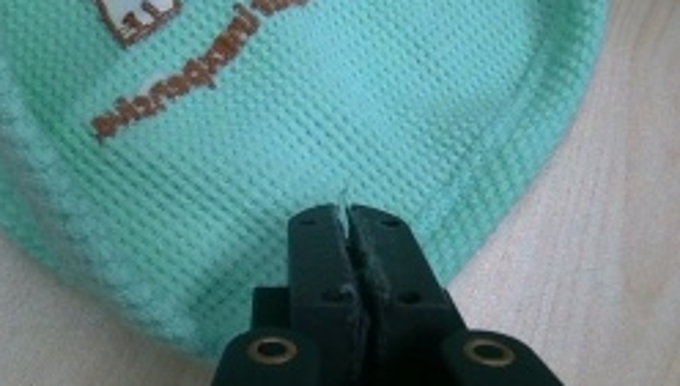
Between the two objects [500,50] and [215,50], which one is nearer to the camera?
[215,50]

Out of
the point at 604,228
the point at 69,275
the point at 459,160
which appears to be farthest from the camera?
the point at 604,228

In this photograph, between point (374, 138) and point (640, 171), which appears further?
point (640, 171)

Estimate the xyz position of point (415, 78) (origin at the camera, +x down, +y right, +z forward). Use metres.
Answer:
(-0.022, 0.014, 0.119)

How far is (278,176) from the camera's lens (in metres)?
0.102

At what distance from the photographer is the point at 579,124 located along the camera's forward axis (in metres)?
0.143

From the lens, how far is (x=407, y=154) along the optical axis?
110mm

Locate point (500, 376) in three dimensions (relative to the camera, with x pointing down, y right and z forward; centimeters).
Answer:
(2.0, 1.7, 6.4)

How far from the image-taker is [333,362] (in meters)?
0.072

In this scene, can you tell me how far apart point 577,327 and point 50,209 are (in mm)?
104

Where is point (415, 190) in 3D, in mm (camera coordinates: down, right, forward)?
(0, 13, 108)

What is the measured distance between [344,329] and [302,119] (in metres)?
0.046

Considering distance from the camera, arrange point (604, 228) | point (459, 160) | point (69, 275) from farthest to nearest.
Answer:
point (604, 228)
point (459, 160)
point (69, 275)

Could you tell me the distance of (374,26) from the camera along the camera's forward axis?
0.121 metres

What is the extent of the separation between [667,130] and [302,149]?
0.096m

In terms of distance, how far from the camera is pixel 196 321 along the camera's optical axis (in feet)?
0.296

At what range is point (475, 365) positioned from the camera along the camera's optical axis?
66 millimetres

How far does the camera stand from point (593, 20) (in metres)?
0.133

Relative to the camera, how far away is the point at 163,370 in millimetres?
95

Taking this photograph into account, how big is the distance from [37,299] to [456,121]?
84mm

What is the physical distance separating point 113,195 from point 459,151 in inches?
2.47

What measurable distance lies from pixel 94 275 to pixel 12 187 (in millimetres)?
20
